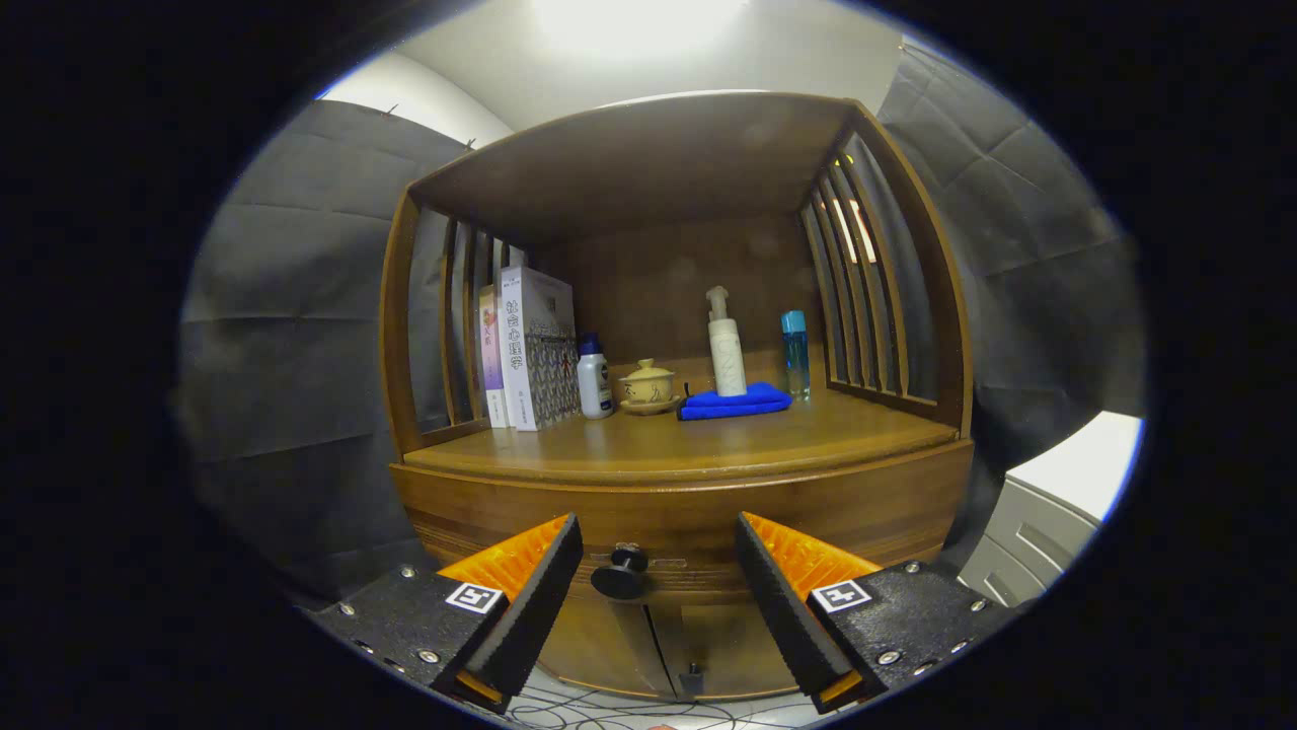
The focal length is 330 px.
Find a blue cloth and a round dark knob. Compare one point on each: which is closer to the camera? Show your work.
Blue cloth: pixel (763, 398), depth ≈ 39.4 cm
Round dark knob: pixel (614, 579), depth ≈ 17.9 cm
Comparison: 17.9 < 39.4
Closer to the camera: round dark knob
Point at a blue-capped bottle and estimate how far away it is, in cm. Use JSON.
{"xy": [794, 320], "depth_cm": 44.2}
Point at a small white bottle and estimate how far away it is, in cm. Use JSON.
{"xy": [592, 366], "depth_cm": 46.2}
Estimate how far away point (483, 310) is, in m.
0.441
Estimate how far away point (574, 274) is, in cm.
59.9
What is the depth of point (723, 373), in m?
0.477
